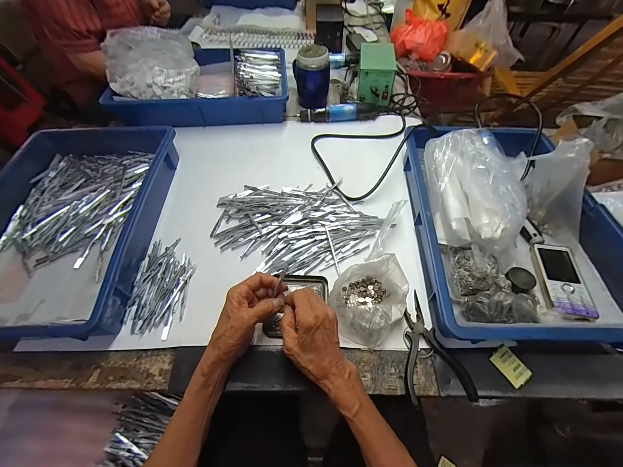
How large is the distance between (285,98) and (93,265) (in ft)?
1.761

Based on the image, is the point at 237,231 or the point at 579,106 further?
the point at 579,106

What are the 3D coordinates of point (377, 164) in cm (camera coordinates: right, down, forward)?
(15.4, -16.1, 61.3)

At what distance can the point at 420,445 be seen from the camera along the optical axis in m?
0.386

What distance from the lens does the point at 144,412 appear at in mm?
462

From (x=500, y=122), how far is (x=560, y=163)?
132.5 centimetres

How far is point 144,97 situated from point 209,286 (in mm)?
525

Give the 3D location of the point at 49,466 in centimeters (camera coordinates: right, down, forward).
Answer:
(-45.3, 40.1, 45.3)

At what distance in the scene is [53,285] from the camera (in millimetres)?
438

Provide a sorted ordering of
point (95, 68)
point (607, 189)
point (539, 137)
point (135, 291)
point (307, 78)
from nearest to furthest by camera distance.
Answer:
1. point (135, 291)
2. point (607, 189)
3. point (539, 137)
4. point (307, 78)
5. point (95, 68)

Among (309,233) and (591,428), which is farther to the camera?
(591,428)

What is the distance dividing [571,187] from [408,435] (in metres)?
0.445

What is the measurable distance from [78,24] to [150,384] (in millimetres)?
933

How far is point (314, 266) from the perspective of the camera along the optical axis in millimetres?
455

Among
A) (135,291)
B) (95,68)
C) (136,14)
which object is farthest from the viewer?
(136,14)

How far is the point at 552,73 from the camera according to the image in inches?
39.42

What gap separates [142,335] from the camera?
39.1cm

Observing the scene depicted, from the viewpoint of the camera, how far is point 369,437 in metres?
0.282

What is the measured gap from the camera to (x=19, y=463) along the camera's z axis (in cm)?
43.5

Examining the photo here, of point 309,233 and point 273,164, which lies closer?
point 309,233

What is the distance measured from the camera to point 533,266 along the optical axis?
0.433 m

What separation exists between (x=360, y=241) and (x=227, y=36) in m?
1.040

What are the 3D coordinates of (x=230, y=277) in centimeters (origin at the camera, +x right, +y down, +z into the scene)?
(-13.7, 7.5, 44.6)
